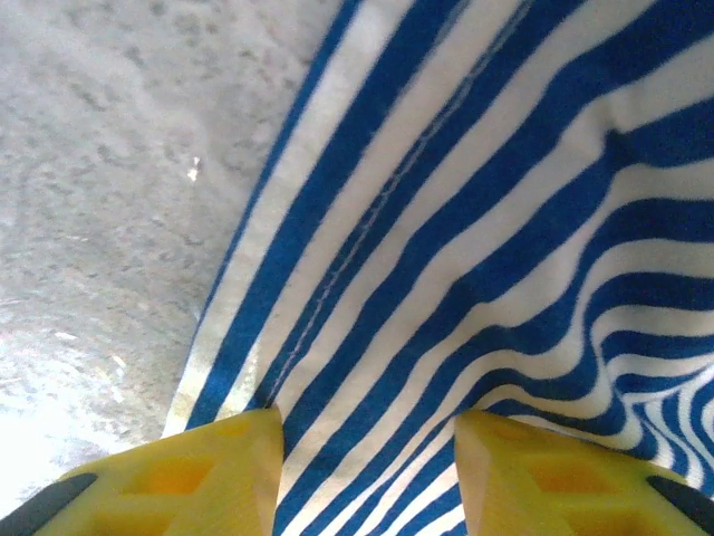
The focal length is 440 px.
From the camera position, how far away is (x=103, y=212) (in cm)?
6.5

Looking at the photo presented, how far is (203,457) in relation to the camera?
70mm

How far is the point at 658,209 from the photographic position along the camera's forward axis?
6.0 cm

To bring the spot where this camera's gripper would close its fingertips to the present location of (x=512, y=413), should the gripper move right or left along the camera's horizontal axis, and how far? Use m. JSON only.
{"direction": "right", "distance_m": 0.027}

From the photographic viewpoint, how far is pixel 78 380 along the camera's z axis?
88 mm

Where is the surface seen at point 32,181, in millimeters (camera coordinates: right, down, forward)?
(-47, -13, 62)

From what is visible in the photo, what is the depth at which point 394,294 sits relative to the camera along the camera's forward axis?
0.235 ft

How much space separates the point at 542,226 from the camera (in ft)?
0.202

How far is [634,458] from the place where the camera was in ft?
0.222

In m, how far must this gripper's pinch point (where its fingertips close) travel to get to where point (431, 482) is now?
0.022

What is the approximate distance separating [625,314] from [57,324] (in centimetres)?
9.8

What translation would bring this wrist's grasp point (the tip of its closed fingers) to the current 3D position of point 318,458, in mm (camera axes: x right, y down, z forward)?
(-11, 7, 3)

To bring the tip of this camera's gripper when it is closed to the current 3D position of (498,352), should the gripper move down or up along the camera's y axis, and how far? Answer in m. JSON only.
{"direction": "up", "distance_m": 0.021}

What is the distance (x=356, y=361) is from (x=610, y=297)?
0.044 metres

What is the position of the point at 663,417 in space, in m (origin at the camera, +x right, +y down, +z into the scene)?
(0.057, 0.028, 0.081)

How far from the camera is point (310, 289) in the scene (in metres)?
0.071

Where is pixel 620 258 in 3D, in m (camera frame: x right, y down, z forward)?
(0.039, -0.002, 0.065)

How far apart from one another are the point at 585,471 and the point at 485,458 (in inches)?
0.59

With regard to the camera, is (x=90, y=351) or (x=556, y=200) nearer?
(x=556, y=200)

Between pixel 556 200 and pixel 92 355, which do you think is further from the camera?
pixel 92 355

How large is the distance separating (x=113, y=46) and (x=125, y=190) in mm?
19

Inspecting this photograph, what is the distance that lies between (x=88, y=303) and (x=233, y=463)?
38mm

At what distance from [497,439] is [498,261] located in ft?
0.103

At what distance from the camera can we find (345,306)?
7.3 cm
